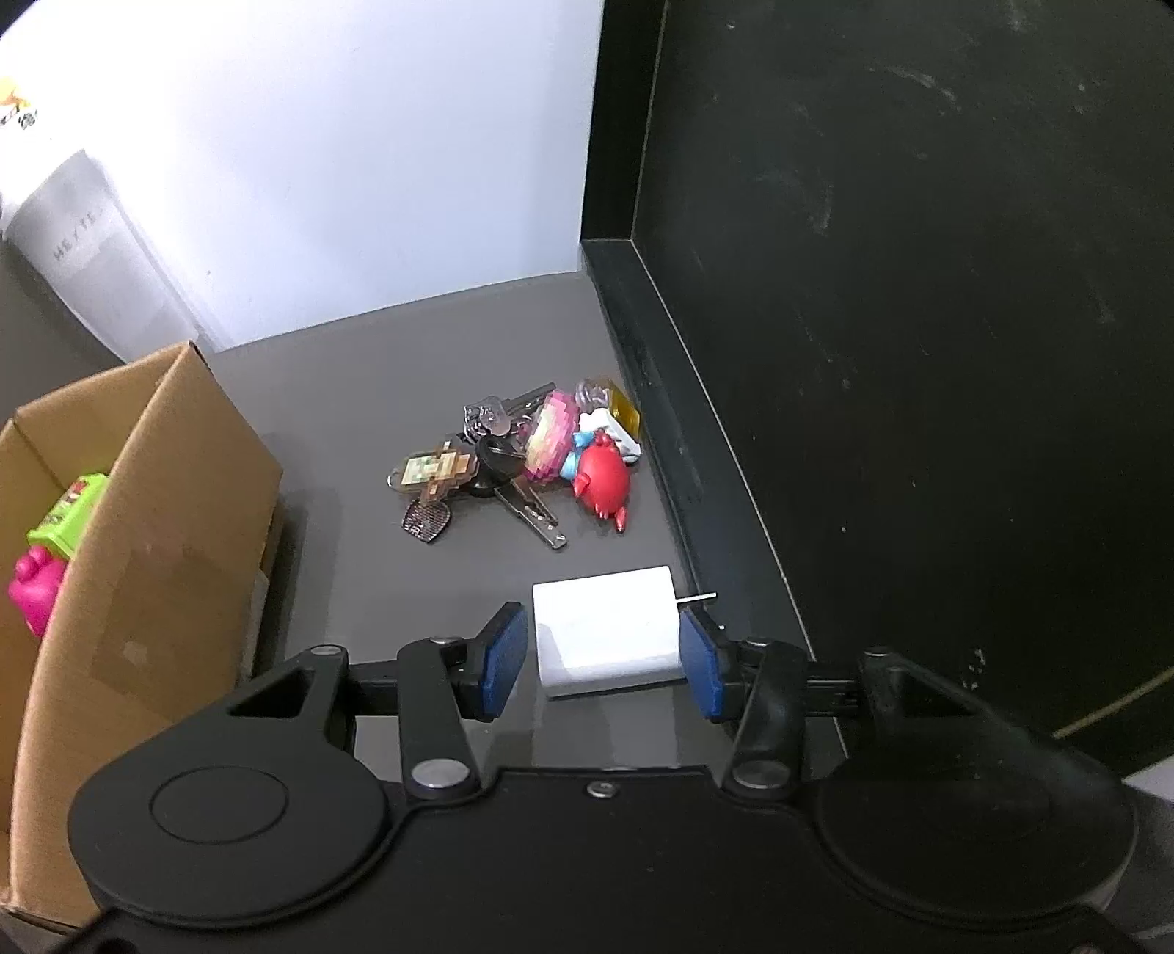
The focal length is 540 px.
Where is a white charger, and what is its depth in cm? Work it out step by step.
Location: (606, 630)
Opposite edges: (599, 575), (615, 689)
Apparent size = √((615 − 599)² + (689 − 575)²) = 115 px
Real size ≈ 4.0 cm
Depth = focal length × real size ÷ apparent size = 540 × 4.0 ÷ 115 = 18.8 cm
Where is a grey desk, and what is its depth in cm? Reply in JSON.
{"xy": [441, 352], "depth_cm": 29.8}
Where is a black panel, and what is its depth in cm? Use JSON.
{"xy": [917, 293], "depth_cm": 11.6}
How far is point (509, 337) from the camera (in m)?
0.306
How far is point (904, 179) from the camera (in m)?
0.109
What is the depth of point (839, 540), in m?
0.163
